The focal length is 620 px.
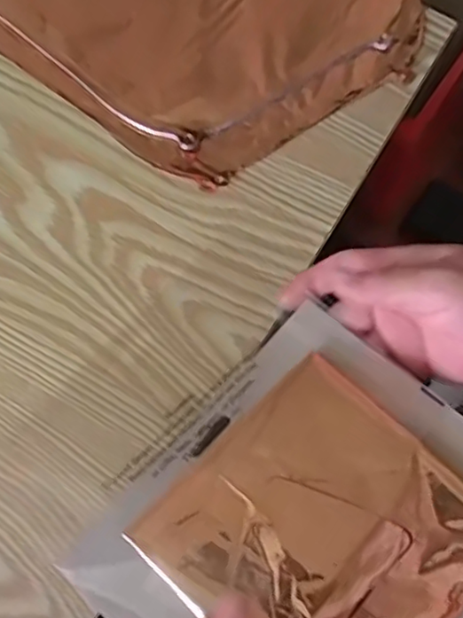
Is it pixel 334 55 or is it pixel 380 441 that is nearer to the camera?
pixel 380 441

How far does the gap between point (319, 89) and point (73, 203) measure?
18.0 centimetres

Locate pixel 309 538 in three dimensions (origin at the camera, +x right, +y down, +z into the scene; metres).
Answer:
(0.037, 0.111, 0.289)

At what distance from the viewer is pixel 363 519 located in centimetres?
29.6

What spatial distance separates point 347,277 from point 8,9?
30.1 centimetres

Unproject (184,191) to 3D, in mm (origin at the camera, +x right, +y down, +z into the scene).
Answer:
(-30, -71, 390)

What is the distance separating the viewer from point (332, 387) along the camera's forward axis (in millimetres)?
323

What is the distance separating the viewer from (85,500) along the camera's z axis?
0.32 meters

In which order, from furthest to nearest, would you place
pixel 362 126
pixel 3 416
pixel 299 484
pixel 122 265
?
pixel 362 126 > pixel 122 265 > pixel 3 416 > pixel 299 484

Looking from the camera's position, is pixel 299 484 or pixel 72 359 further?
pixel 72 359

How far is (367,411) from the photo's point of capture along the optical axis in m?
0.32

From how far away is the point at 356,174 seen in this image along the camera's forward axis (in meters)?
0.40

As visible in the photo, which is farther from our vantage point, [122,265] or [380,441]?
[122,265]

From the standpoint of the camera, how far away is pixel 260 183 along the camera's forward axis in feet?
1.30

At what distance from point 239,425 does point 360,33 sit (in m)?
0.29

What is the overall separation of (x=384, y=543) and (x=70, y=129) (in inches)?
12.09

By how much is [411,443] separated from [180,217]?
0.618ft

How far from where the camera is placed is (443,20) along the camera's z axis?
451mm

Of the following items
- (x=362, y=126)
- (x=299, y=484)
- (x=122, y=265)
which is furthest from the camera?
(x=362, y=126)

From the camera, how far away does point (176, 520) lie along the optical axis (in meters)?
0.29

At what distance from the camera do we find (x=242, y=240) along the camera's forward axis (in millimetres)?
381

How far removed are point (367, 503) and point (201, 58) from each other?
0.985 feet

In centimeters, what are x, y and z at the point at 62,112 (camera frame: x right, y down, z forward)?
(-10.9, -12.4, 40.4)
